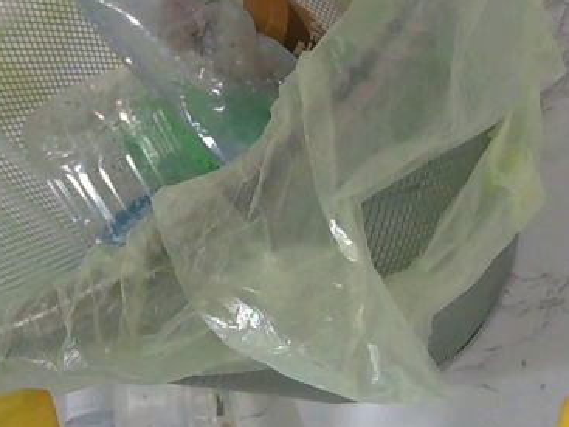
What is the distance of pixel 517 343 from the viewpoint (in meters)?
0.336

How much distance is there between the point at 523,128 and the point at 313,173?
139mm

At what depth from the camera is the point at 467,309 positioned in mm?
289

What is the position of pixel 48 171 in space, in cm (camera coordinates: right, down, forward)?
(-12.2, -2.2, 31.9)

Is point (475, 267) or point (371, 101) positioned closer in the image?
point (371, 101)

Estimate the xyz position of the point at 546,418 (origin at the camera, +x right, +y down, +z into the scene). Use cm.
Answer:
(13.7, 10.7, 31.7)

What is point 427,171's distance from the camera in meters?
0.161

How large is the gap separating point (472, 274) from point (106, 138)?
0.191 m

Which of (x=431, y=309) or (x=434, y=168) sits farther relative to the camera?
(x=431, y=309)

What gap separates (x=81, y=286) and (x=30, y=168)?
0.231m

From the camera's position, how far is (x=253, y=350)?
97 millimetres

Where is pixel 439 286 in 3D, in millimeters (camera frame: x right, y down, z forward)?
(47, 22, 184)

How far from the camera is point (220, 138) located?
0.837ft

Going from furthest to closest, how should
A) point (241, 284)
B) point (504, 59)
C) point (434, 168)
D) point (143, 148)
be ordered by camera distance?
point (143, 148), point (434, 168), point (504, 59), point (241, 284)

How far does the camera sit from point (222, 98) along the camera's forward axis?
25.0 centimetres

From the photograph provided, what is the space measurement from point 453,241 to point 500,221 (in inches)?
1.01

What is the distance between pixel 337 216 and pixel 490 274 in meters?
0.234

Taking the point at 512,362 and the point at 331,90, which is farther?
the point at 512,362

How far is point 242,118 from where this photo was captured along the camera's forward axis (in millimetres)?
251

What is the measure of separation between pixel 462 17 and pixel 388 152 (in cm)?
2.8

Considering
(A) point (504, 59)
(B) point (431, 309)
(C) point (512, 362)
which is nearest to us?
(A) point (504, 59)

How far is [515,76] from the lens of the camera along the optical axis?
5.46 inches

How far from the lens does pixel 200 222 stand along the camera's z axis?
0.314 ft
